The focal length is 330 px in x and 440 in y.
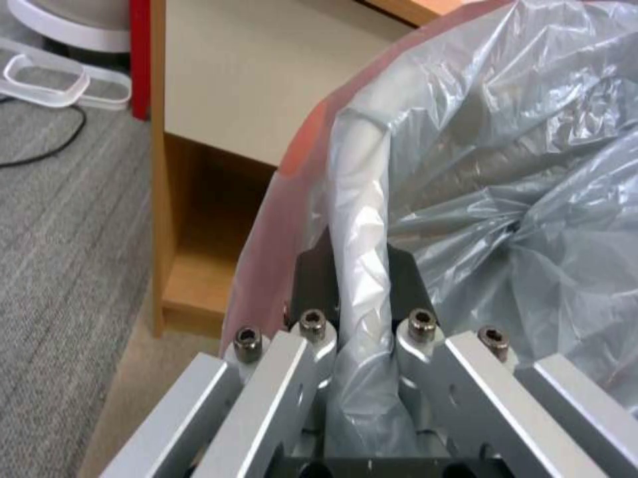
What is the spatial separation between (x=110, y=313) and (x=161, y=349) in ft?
0.310

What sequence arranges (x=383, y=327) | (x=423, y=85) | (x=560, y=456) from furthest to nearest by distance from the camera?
(x=423, y=85) > (x=383, y=327) > (x=560, y=456)

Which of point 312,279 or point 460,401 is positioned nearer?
point 460,401

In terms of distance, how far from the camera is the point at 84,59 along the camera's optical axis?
2.867ft

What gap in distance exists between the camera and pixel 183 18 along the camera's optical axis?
0.289 metres

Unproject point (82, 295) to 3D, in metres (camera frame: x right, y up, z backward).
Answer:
(-0.372, -0.067, -0.506)

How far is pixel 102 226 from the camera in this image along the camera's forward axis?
1.961ft

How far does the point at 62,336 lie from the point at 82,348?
0.105 ft

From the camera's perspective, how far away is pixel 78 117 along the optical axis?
2.464 ft

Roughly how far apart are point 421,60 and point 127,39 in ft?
3.296

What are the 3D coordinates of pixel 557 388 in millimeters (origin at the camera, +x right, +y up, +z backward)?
(54, -26, -73)

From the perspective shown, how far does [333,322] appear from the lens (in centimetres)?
9.6

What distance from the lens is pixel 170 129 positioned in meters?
0.344

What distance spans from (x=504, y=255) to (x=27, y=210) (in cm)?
73.0

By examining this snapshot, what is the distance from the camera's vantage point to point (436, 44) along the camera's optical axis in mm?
119

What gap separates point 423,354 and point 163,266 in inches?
17.45

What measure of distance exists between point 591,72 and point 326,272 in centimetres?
13.3

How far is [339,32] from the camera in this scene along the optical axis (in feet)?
0.995

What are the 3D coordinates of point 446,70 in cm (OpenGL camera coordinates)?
(4.6, 4.6, -11.6)

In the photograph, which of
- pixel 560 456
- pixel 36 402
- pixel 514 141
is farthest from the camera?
pixel 36 402

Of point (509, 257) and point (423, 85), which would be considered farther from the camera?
point (509, 257)

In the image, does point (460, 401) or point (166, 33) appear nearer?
point (460, 401)

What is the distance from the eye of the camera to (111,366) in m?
0.460
